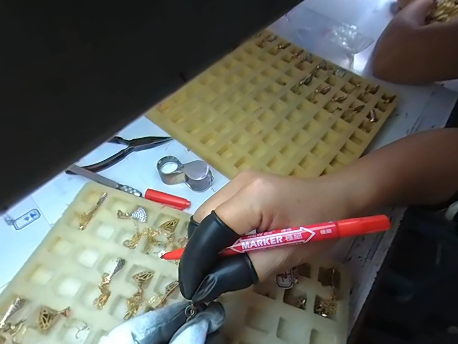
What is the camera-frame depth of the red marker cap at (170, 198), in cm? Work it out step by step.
Edges: (144, 193), (190, 206)
Real size across the line of sight ≈ 4.8 cm
Size in the image = √((190 - 144)² + (206 - 193)²) = 48 px
Focal length ≈ 270 px
Distance = focal length × real size / size in the image = 270 × 4.8 / 48 = 27.0 cm
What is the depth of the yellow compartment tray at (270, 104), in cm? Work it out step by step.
Edges: (146, 117), (396, 101)
Real size across the line of sight ≈ 33.1 cm
Size in the image = √((396 - 146)² + (117 - 101)²) = 251 px
Distance = focal length × real size / size in the image = 270 × 33.1 / 251 = 35.6 cm
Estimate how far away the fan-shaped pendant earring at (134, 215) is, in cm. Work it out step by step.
Edges: (117, 210), (147, 216)
Real size across the line of sight ≈ 2.8 cm
Size in the image = √((147 - 117)² + (216 - 210)²) = 31 px
Distance = focal length × real size / size in the image = 270 × 2.8 / 31 = 24.4 cm
